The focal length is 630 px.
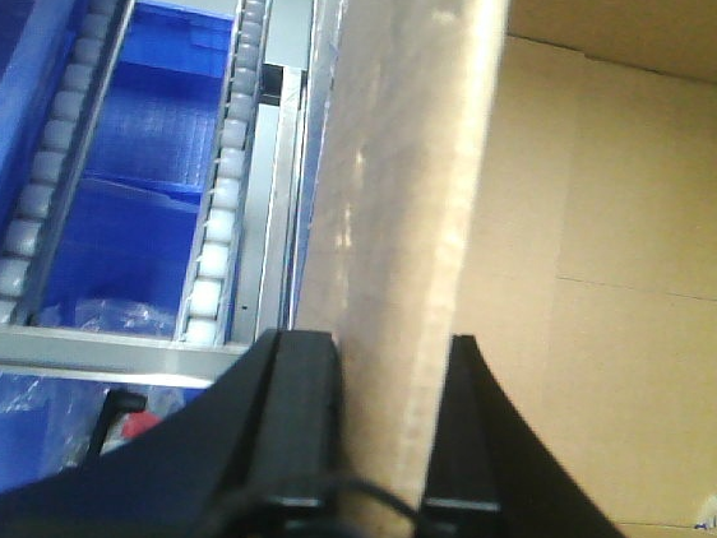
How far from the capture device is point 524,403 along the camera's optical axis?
347 mm

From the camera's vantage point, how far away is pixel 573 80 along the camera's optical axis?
0.35 meters

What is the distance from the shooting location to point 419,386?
80mm

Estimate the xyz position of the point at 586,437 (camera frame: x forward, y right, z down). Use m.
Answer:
(0.355, 0.125, 0.092)

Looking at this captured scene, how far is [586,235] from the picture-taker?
0.36 meters

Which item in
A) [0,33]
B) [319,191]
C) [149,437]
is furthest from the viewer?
[0,33]

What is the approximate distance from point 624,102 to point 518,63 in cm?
7.0

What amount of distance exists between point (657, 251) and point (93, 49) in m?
0.53

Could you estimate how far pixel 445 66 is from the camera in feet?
0.28

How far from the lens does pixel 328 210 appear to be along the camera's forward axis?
161 millimetres

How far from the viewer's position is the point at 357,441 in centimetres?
9.1

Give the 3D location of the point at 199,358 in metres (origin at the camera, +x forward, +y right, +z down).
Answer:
(0.470, -0.117, 0.066)

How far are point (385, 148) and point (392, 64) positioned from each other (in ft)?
0.06

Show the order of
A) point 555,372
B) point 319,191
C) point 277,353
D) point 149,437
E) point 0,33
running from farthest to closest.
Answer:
point 0,33 > point 555,372 > point 319,191 > point 277,353 > point 149,437

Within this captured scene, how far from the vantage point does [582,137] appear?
360 millimetres

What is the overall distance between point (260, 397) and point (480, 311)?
0.858 feet

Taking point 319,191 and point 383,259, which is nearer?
point 383,259

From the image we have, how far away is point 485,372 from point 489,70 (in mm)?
50

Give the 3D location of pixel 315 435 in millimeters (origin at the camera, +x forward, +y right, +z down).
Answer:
(89, -6, 23)

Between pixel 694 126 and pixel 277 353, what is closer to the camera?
pixel 277 353

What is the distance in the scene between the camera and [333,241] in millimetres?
145

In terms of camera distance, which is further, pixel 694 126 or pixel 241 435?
pixel 694 126

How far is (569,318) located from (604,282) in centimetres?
3.0
